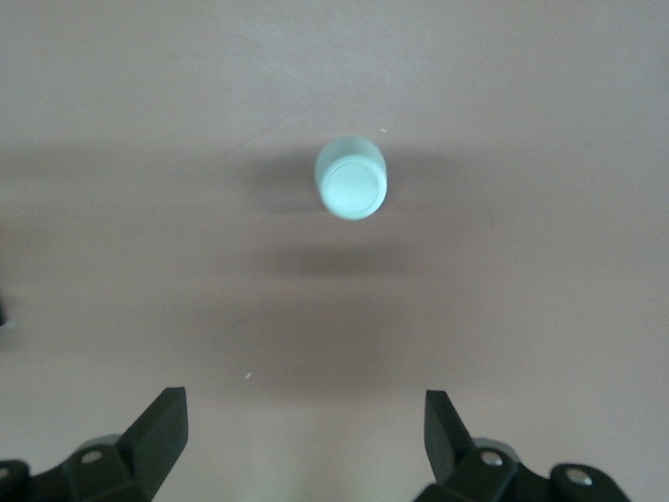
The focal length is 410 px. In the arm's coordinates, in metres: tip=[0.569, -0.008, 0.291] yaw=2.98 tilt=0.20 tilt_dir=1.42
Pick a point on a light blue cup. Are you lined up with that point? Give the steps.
Light blue cup: at (351, 178)
Going straight down, the gripper lands at: (323, 224)
Error right in the picture ~ 0.028 m
Error up in the picture ~ 0.061 m
Picture right, in the arm's axes = (cos(yaw), sin(yaw)) = (cos(2.98), sin(2.98)) = (-0.987, 0.161)
Picture up, in the arm's axes = (-sin(yaw), cos(yaw)) = (-0.161, -0.987)
Move = error right * picture right + error up * picture up = 0.028 * (-0.987, 0.161) + 0.061 * (-0.161, -0.987) = (-0.037, -0.056) m
New position = tip + move = (0.569, -0.008) + (-0.037, -0.056) = (0.532, -0.064) m
Length of the move = sqrt((-0.037)**2 + (-0.056)**2) = 0.067 m
Lined up (within 0.02 m)? 0.067 >= 0.02, so no
